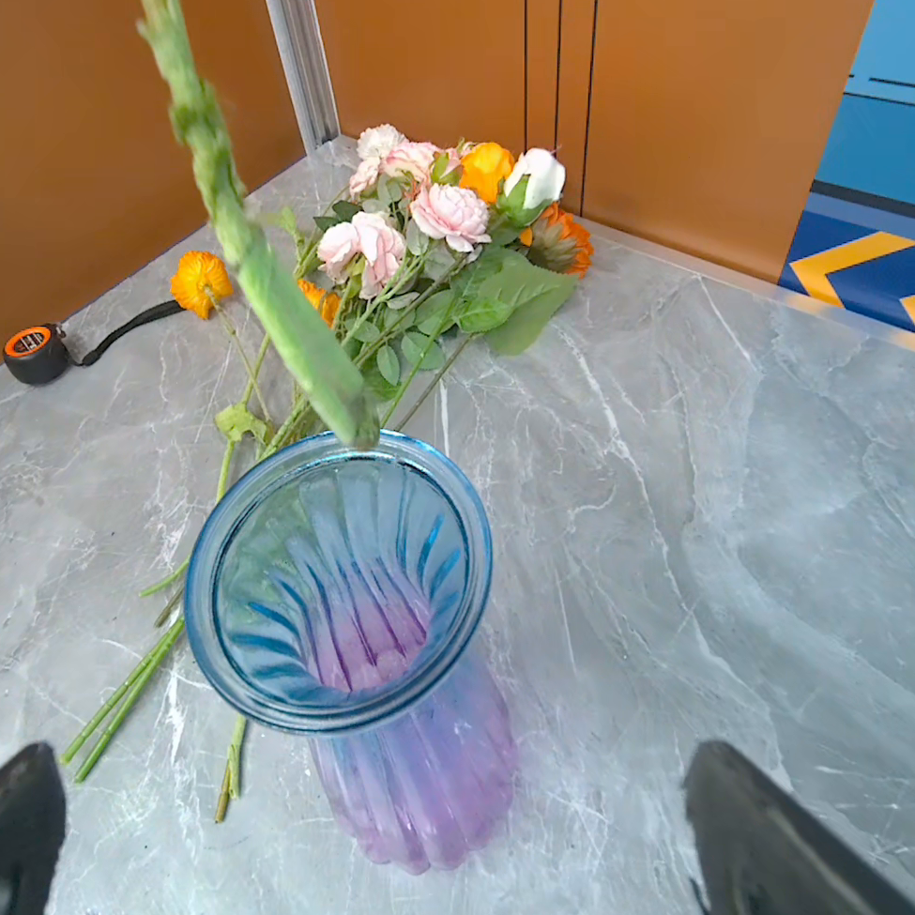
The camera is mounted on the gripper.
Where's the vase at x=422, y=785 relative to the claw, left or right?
right

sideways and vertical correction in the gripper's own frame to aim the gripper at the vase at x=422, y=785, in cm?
2.3 right; 16.6 down

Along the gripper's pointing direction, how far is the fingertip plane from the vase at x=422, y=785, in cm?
11.1

